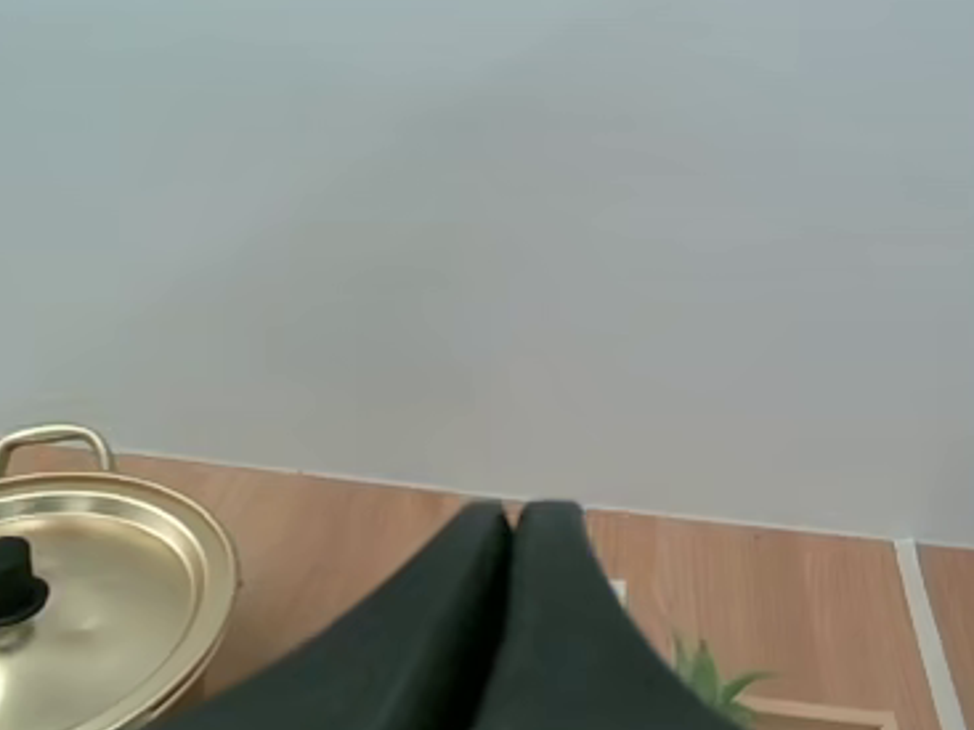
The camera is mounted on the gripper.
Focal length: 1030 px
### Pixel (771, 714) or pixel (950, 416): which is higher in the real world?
pixel (950, 416)

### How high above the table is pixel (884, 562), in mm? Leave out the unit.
0

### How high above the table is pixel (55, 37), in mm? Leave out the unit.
247

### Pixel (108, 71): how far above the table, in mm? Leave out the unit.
233

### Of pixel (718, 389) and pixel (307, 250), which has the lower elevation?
pixel (718, 389)

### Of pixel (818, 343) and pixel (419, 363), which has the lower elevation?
pixel (419, 363)

